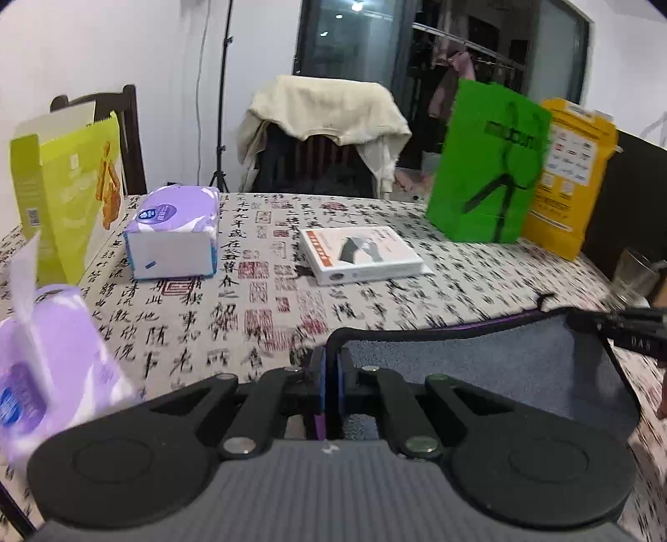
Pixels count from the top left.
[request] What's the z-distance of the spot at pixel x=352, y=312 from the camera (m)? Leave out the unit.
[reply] 0.306
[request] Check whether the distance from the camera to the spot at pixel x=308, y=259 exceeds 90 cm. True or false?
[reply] false
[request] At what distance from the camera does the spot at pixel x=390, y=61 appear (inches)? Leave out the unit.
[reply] 61.3
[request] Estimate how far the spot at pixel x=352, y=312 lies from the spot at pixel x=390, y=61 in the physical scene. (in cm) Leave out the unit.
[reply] 187.9
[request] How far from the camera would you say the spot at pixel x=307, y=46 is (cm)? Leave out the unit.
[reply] 141.5
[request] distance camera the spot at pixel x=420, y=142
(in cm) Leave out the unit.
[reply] 283.6
